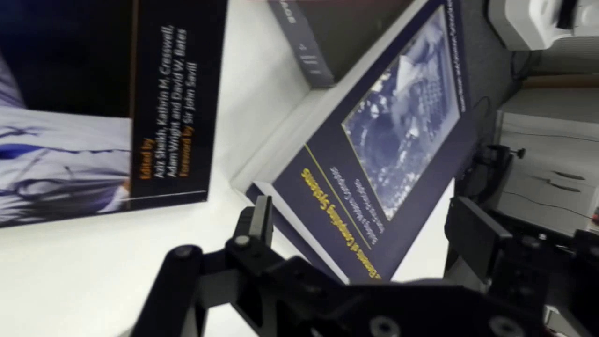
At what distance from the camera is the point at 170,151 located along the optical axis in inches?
6.47

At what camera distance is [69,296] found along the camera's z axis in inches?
6.41

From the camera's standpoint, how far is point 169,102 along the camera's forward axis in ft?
0.516

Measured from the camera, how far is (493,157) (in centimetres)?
244.3

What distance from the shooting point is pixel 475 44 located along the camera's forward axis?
196.1 cm

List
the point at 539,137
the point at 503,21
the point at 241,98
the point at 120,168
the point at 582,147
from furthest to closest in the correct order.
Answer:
the point at 539,137
the point at 582,147
the point at 503,21
the point at 241,98
the point at 120,168

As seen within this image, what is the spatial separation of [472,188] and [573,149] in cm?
70.3

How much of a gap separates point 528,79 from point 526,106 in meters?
0.434

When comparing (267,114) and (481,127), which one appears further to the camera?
(481,127)

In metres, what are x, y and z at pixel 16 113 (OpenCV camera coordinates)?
(-0.105, -0.021, 0.121)

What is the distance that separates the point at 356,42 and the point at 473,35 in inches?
82.85

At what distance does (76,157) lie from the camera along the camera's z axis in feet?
0.452

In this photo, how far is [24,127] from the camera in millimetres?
124

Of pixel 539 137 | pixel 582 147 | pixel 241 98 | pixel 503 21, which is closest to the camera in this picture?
pixel 241 98

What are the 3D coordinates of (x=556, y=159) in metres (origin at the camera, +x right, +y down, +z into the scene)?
(1.928, -0.064, 2.360)

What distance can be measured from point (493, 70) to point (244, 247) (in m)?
2.705

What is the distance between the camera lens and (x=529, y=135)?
2454 mm

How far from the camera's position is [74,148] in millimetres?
137

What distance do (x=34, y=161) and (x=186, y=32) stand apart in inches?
3.34

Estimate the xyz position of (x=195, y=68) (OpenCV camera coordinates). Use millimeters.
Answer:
(-50, -50, 161)

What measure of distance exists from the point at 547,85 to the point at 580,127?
666 millimetres

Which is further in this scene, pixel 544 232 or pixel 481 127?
pixel 481 127

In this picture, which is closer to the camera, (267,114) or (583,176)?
(267,114)
